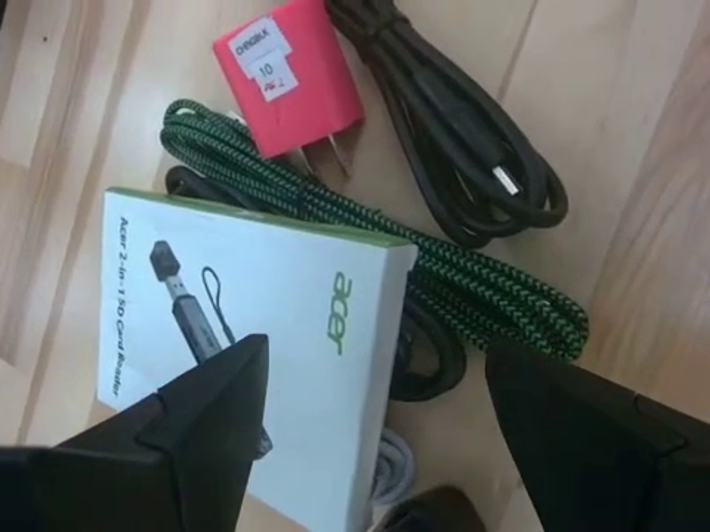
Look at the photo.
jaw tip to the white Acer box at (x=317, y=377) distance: 2.6 centimetres
